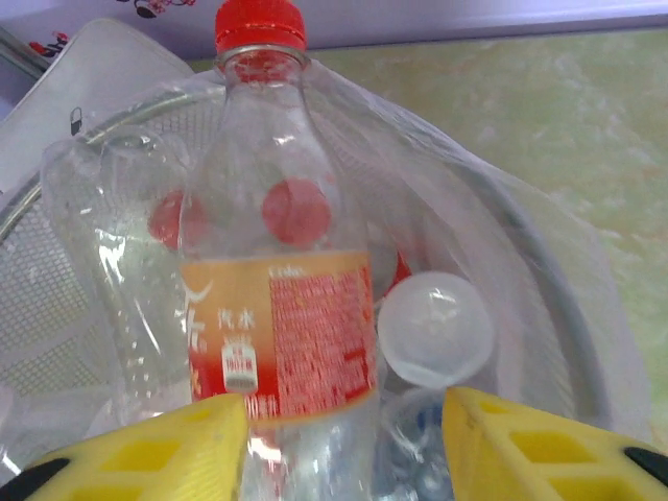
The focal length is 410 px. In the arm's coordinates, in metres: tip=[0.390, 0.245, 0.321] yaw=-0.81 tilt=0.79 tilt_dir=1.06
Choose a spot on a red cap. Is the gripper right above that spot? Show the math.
Red cap: at (244, 21)
Going straight down, the gripper lands at: (372, 403)
Error right in the image ~ -0.027 m
Error up in the image ~ 0.115 m
Image right, in the arm's axes = (cos(yaw), sin(yaw)) = (cos(-0.81), sin(-0.81)) = (0.689, -0.724)
Image up, in the arm's axes = (-sin(yaw), cos(yaw)) = (0.724, 0.689)
Move = error right * image right + error up * image up = -0.027 * (0.689, -0.724) + 0.115 * (0.724, 0.689) = (0.065, 0.099) m
Goal = tip + move = (0.390, 0.245) + (0.065, 0.099) = (0.455, 0.344) m
Distance to move = sqrt(0.065**2 + 0.099**2) = 0.118 m
Lined up (within 0.02 m)? 0.118 >= 0.02, so no
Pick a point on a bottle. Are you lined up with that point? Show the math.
Bottle: at (277, 276)
Going straight down, the gripper lands at: (372, 403)
Error right in the image ~ -0.019 m
Error up in the image ~ 0.035 m
Image right, in the arm's axes = (cos(yaw), sin(yaw)) = (cos(-0.81), sin(-0.81)) = (0.689, -0.724)
Image up, in the arm's axes = (-sin(yaw), cos(yaw)) = (0.724, 0.689)
Move = error right * image right + error up * image up = -0.019 * (0.689, -0.724) + 0.035 * (0.724, 0.689) = (0.012, 0.038) m
Goal = tip + move = (0.390, 0.245) + (0.012, 0.038) = (0.402, 0.283) m
Distance to move = sqrt(0.012**2 + 0.038**2) = 0.040 m
Lined up (within 0.02 m)? 0.040 >= 0.02, so no
